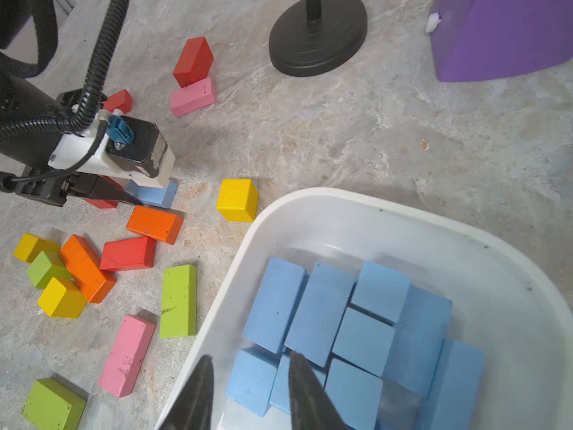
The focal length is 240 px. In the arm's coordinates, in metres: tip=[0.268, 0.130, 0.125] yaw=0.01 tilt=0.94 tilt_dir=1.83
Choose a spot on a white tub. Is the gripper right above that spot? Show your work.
White tub: at (346, 193)
Where the gripper would land: (296, 356)
Gap right in the image ≈ 0.049 m
Gap up in the image ≈ 0.093 m
Image right, in the arm's axes = (cos(yaw), sin(yaw)) = (cos(0.01), sin(0.01)) = (1.000, 0.010)
Image up, in the arm's axes = (-sin(yaw), cos(yaw)) = (-0.010, 1.000)
Move = gap right * image right + gap up * image up = 0.049 * (1.000, 0.010) + 0.093 * (-0.010, 1.000) = (0.048, 0.093) m
Target = tip + move = (0.268, 0.130) + (0.048, 0.093) = (0.316, 0.223) m
Distance to move = sqrt(0.048^2 + 0.093^2) = 0.105 m
Lined up (within 0.02 m)? 0.105 >= 0.02, so no
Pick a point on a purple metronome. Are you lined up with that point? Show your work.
Purple metronome: at (500, 37)
Where the gripper would land: (296, 356)
Gap right in the image ≈ 0.185 m
Gap up in the image ≈ 0.221 m
Image right, in the arm's axes = (cos(yaw), sin(yaw)) = (cos(0.01), sin(0.01)) = (1.000, 0.010)
Image up, in the arm's axes = (-sin(yaw), cos(yaw)) = (-0.010, 1.000)
Move = gap right * image right + gap up * image up = 0.185 * (1.000, 0.010) + 0.221 * (-0.010, 1.000) = (0.183, 0.223) m
Target = tip + move = (0.268, 0.130) + (0.183, 0.223) = (0.451, 0.353) m
Distance to move = sqrt(0.183^2 + 0.223^2) = 0.288 m
Lined up (within 0.02 m)? 0.288 >= 0.02, so no
